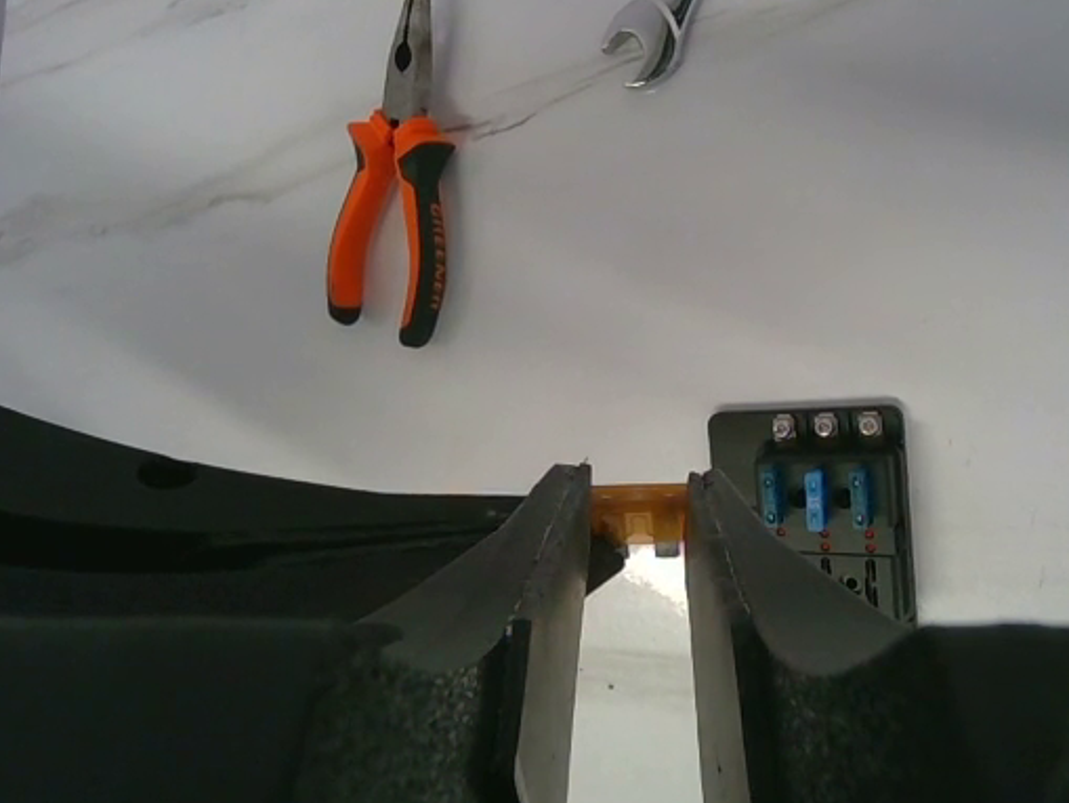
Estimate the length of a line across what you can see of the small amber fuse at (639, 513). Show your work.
True size ≈ 1.1 cm
Opposite edges: (639, 486), (639, 545)
Size in pixels = 545 − 486 = 59 px
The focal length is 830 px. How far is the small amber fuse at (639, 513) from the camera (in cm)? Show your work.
Distance = focal length × true size / size in pixels = 830 × 1.1 / 59 = 15.5 cm
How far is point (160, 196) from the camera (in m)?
0.46
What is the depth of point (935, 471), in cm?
27.6
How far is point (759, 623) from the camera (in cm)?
7.8
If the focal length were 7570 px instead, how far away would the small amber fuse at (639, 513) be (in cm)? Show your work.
Distance = focal length × true size / size in pixels = 7570 × 1.1 / 59 = 141.1 cm
